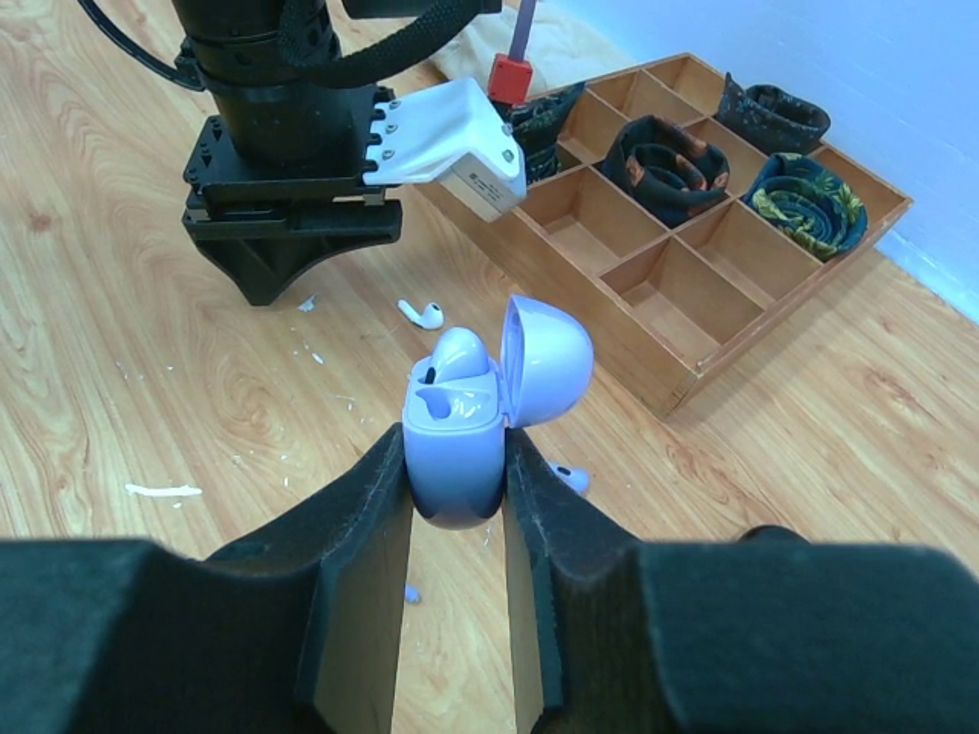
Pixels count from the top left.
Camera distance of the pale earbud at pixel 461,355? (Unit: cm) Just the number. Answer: 13.4
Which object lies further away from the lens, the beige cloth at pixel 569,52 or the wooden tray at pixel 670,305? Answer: beige cloth
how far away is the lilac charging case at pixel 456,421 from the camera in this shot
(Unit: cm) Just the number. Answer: 11.4
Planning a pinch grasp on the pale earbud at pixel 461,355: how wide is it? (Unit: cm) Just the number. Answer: 1.2
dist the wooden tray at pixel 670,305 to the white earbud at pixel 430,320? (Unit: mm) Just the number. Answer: 180
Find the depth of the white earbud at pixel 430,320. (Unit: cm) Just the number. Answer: 37.3
